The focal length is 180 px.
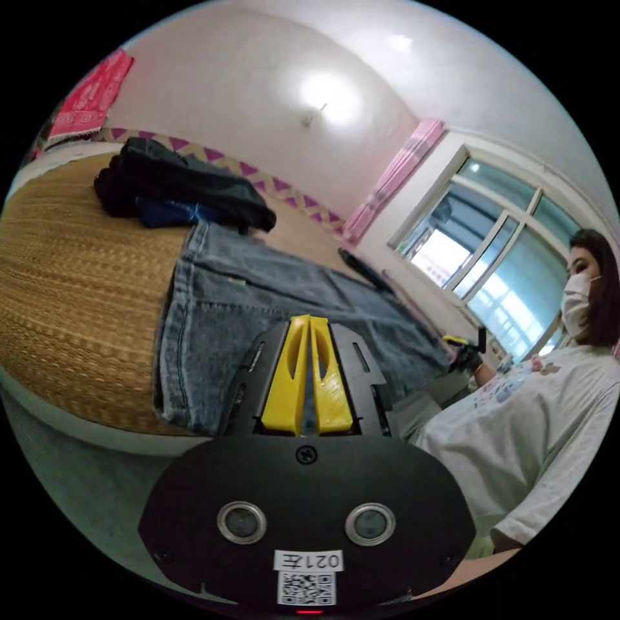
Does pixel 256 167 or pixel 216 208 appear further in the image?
pixel 256 167

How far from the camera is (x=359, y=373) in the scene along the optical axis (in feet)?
0.27

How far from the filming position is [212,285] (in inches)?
11.95

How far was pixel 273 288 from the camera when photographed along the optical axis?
437mm

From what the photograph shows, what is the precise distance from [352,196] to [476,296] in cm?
230.3

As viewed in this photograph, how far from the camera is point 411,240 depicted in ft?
7.82

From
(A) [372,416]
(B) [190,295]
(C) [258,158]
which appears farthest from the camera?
(C) [258,158]

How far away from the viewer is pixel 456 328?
162.5 centimetres

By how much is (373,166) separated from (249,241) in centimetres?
284.5

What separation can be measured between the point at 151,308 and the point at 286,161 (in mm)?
2586

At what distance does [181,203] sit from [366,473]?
1.850 ft

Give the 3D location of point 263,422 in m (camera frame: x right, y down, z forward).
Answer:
(-0.019, 0.041, 0.061)

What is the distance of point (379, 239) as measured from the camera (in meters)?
2.48

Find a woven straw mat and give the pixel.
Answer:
(77, 271)

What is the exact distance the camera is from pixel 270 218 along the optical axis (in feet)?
1.99

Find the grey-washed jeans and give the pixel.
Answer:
(258, 303)

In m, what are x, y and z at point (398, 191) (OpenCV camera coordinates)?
(1.294, -1.891, 2.261)

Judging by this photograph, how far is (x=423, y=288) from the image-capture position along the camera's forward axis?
1958mm

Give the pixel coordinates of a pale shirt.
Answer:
(542, 413)
